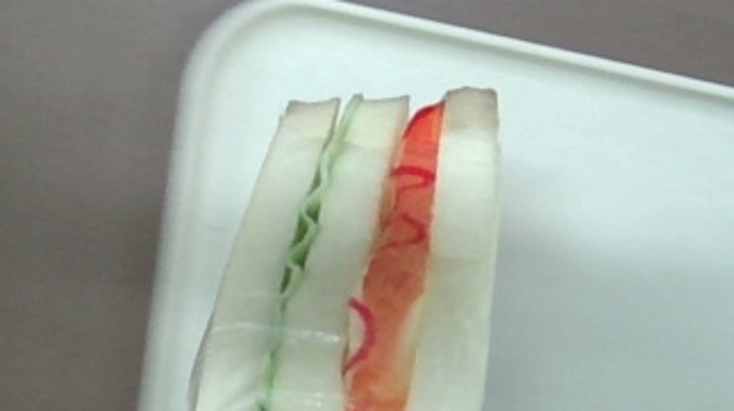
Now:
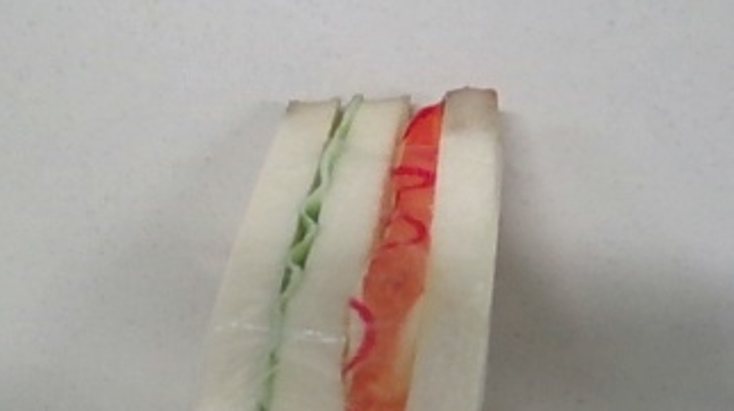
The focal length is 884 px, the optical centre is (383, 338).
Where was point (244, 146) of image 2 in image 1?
[569, 348]
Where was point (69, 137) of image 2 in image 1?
hidden
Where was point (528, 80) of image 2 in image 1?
out of view
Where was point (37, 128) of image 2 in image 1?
hidden
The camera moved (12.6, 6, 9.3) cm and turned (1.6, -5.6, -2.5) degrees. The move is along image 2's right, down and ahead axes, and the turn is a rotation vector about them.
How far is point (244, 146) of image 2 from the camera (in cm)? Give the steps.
In image 1: (569, 348)
Lens distortion: small
With the camera's turn undone = (569, 348) rotated by (-1.6, 5.6, 2.5) degrees = (660, 384)
Parallax in x = 660 - 244 = 416 px
Pixels from centre = 660 - 383 = 277 px
Depth = (focal length × move right - pixels from centre × move ahead) / parallax = (884 × 12.6 - 277 × 9.3) / 416 = (11138.4 - 2576.1) / 416 = 8562.3 / 416 = 20.6 cm
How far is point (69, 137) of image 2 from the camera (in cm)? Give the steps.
In image 1: hidden, so can't triangulate
Depth by eye ≈ 20.8 cm
